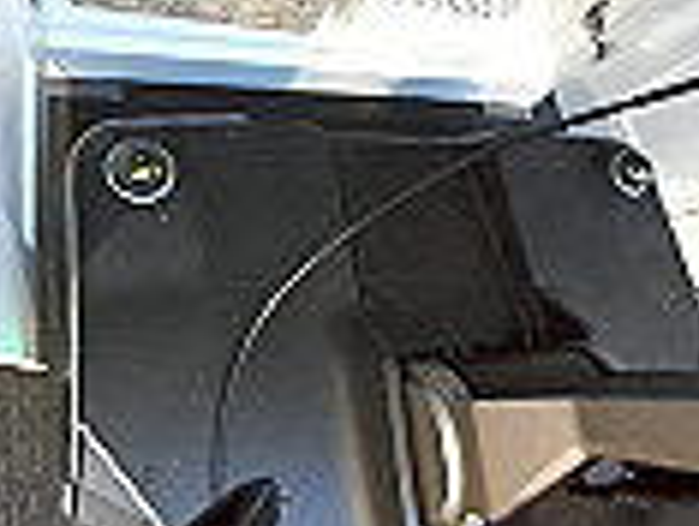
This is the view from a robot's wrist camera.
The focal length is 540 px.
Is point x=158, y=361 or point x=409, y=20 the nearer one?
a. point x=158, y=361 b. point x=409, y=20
a. point x=158, y=361
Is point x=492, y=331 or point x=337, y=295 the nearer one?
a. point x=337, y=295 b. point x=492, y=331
a. point x=337, y=295
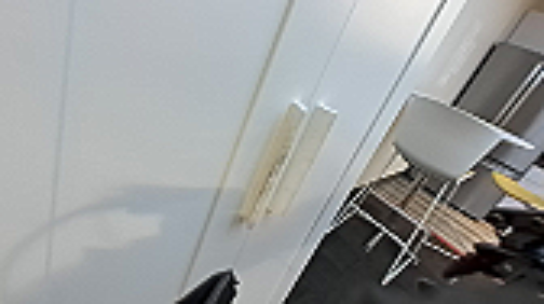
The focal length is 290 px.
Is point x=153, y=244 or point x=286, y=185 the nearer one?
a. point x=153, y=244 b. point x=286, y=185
a. point x=153, y=244
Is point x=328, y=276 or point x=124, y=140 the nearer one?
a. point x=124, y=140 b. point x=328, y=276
a. point x=124, y=140
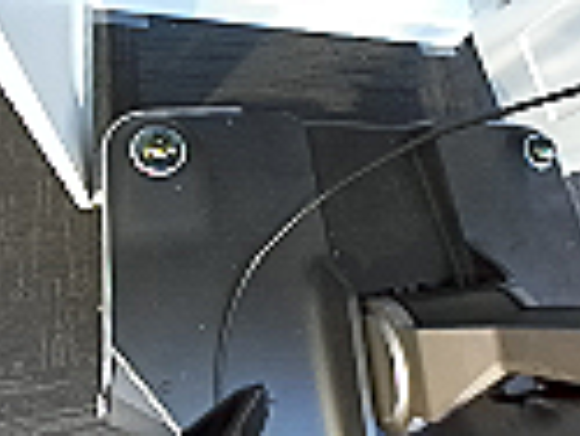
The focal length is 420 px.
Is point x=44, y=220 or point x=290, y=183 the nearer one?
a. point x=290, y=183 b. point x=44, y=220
a. point x=290, y=183
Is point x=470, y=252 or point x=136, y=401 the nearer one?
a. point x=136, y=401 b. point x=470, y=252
a. point x=136, y=401
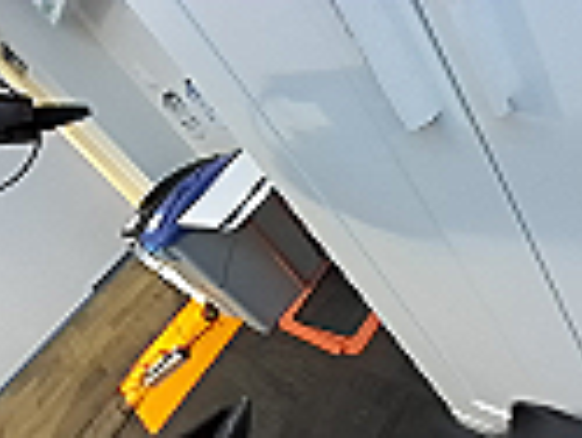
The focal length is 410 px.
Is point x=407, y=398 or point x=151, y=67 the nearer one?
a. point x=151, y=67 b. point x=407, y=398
b. point x=407, y=398
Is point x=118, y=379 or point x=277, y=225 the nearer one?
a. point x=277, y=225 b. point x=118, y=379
a. point x=277, y=225
